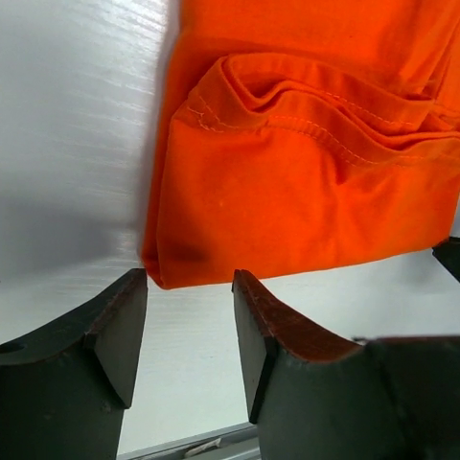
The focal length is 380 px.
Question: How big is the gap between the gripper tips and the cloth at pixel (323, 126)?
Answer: roughly 0.088 metres

